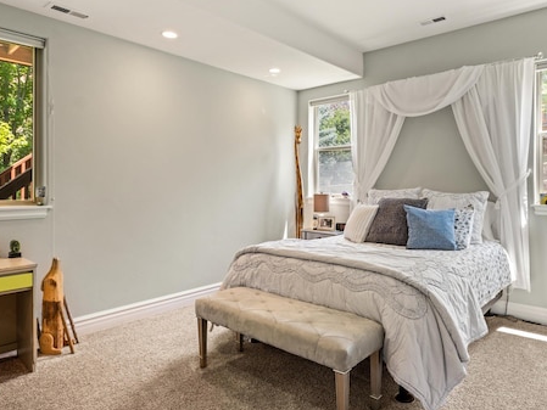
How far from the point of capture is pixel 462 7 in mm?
3419

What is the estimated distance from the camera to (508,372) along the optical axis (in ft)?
8.37

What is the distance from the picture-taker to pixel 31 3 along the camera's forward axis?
2942 millimetres

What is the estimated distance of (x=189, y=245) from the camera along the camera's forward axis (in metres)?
4.22

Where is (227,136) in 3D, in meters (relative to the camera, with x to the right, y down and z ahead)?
(-0.51, -0.78, 4.53)

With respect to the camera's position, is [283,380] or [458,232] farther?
[458,232]

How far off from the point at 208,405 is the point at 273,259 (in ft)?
3.33

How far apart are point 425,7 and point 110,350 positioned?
3.86 metres

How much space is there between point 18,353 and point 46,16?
99.3 inches

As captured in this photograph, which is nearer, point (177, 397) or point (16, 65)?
point (177, 397)

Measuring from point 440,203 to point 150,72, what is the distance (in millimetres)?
2965

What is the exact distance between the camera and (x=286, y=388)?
8.00 feet

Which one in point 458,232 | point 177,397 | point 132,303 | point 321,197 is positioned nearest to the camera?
point 177,397

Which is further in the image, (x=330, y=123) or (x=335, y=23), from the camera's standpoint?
(x=330, y=123)

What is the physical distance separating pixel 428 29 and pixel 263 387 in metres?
3.61

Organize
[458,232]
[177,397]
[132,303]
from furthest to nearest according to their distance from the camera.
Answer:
1. [132,303]
2. [458,232]
3. [177,397]

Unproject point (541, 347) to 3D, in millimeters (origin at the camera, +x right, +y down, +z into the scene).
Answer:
(2017, 1070, 2926)

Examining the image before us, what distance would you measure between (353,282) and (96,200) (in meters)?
2.33

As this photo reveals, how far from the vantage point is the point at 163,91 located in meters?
3.93

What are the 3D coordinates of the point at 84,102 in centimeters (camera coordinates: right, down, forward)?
(-156, -85, 339)

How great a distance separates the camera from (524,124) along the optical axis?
133 inches

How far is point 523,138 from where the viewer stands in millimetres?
3370

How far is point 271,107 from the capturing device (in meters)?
5.02
